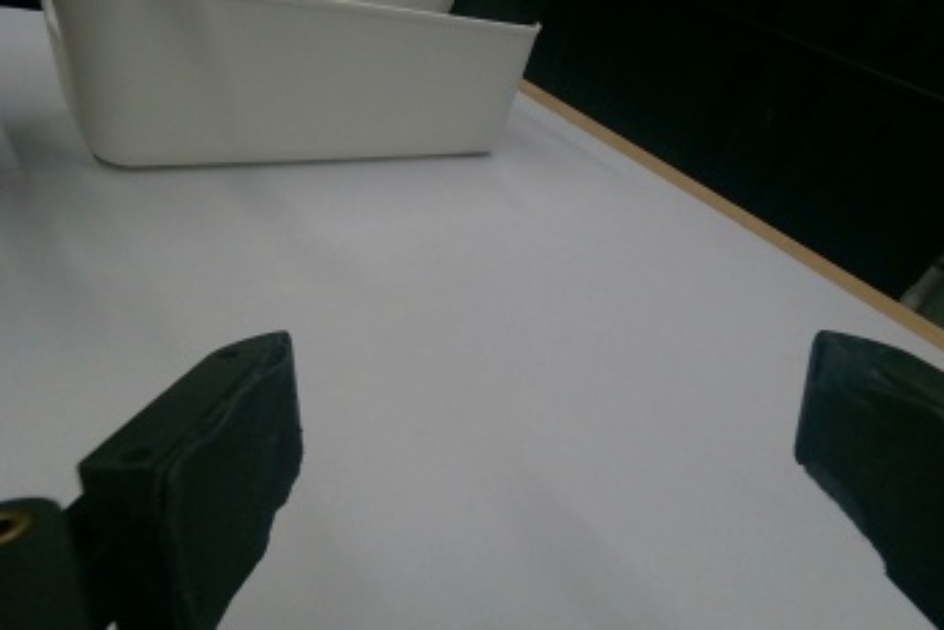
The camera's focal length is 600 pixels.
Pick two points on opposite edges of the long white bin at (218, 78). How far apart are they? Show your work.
Physical span ≈ 26.3 cm
Edges: (61, 79), (518, 79)
Span in pixels = 518 − 61 = 457 px
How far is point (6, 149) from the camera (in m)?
0.290
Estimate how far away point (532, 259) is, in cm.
34.8
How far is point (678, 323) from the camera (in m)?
0.337
